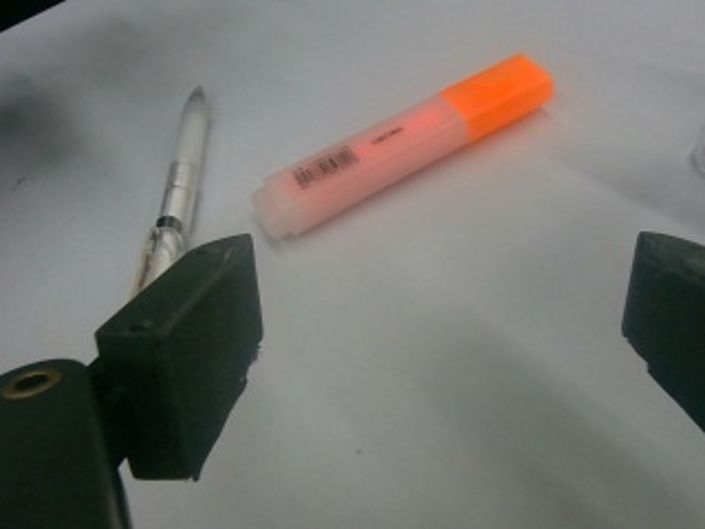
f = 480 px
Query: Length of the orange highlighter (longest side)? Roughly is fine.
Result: 120 millimetres.
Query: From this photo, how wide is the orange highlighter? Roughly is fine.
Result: 21 millimetres.
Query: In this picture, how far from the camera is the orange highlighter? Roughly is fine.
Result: 168 millimetres.
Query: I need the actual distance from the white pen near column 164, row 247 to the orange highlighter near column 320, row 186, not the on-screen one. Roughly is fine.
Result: 59 millimetres.
